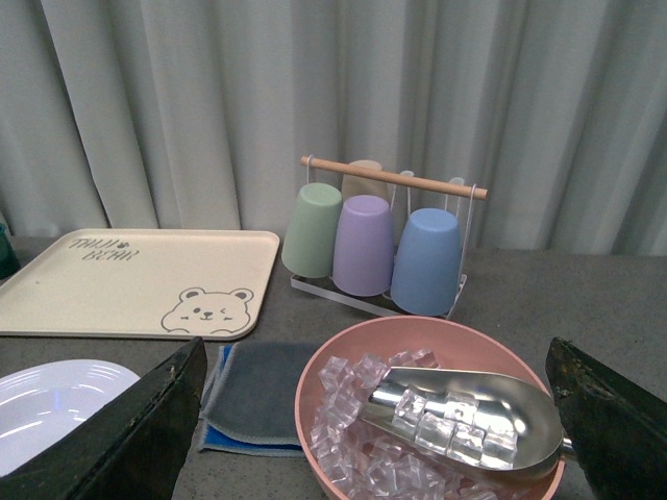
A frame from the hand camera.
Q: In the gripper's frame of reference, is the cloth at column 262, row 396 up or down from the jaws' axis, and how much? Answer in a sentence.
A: Go 27.2 centimetres down.
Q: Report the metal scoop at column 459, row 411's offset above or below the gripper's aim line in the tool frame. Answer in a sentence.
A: Shift 19.7 centimetres down.
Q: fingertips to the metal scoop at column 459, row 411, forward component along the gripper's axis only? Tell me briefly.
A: Something like 14.2 centimetres.
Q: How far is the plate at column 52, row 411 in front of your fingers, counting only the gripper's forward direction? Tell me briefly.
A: Around 20.1 centimetres forward.
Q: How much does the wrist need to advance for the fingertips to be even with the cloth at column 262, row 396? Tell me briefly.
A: About 22.2 centimetres along the axis.
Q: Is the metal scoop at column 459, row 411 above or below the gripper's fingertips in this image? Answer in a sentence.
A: In the image, the metal scoop at column 459, row 411 is below the gripper's fingertips.
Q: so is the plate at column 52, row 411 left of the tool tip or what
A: yes
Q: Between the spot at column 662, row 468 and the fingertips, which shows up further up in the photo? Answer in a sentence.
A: In the photo, the fingertips appear further up.
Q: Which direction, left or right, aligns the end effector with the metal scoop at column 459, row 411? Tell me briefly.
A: Right, no doubt.
